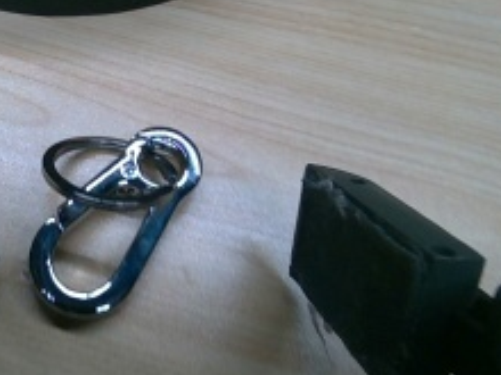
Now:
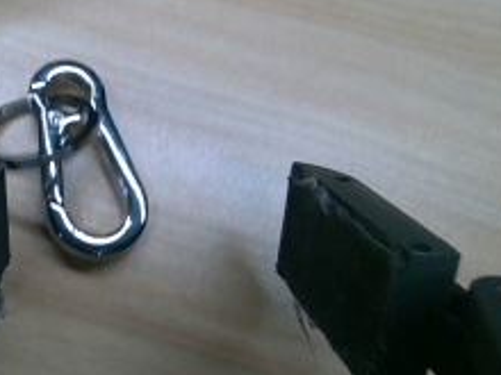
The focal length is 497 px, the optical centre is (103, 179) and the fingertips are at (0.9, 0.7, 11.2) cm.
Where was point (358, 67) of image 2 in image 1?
[486, 103]
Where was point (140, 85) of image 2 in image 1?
[263, 117]
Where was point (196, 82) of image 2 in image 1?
[326, 117]
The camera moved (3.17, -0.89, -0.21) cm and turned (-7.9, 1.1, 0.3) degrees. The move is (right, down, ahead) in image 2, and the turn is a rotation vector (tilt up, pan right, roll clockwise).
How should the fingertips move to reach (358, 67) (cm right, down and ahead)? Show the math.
In image 1: (486, 103)
Lens distortion: small
With the camera's turn undone = (486, 103) rotated by (7.9, -1.1, -0.3) degrees = (482, 31)
Parallax in x = 482 - 358 = 124 px
Pixels from centre = 482 - 103 = 379 px
Depth = (focal length × move right - pixels from centre × move ahead) / parallax = (497 × 3.17 - 379 × (-0.21)) / 124 = (1575.49 - (-79.59)) / 124 = 1655.08 / 124 = 13.3 cm
Right of the camera = (x - centre x) × depth / focal length = (358 - 103) × 13.3 / 497 = 6.8 cm
Down from the camera = (y - centre y) × depth / focal length = (67 - 179) × 13.3 / 497 = -3.0 cm
From the fingertips = (right, down, depth) - fingertips = (6.8, -3.0, 13.3) - (0.9, 0.7, 11.2) = (5.9, -3.7, 2.1) cm
Would the fingertips close on that exact spot? no
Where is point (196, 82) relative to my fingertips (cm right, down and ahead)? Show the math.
In image 1: (326, 117)
Lens distortion: small
With the camera's turn undone = (326, 117) rotated by (7.9, -1.1, -0.3) degrees = (320, 45)
Parallax in x = 320 - 196 = 124 px
Pixels from centre = 320 - 103 = 217 px
Depth = (focal length × move right - pixels from centre × move ahead) / parallax = (497 × 3.17 - 217 × (-0.21)) / 124 = (1575.49 - (-45.57)) / 124 = 1621.06 / 124 = 13.1 cm
Right of the camera = (x - centre x) × depth / focal length = (196 - 103) × 13.1 / 497 = 2.5 cm
Down from the camera = (y - centre y) × depth / focal length = (82 - 179) × 13.1 / 497 = -2.6 cm
From the fingertips = (right, down, depth) - fingertips = (2.5, -2.6, 13.1) - (0.9, 0.7, 11.2) = (1.6, -3.3, 1.9) cm
Would the fingertips close on that exact spot? no
